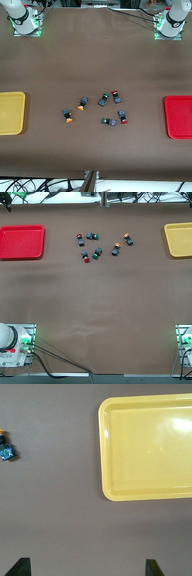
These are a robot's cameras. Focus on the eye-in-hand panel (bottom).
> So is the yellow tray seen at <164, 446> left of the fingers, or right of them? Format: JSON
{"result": "right"}
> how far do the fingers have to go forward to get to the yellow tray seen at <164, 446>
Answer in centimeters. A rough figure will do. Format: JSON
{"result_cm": 38}
